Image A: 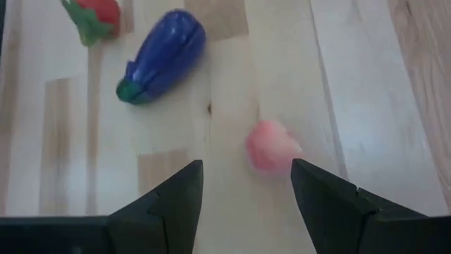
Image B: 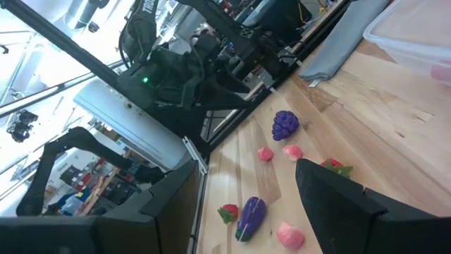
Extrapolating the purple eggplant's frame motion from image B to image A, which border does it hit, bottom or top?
top
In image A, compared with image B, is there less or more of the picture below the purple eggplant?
more
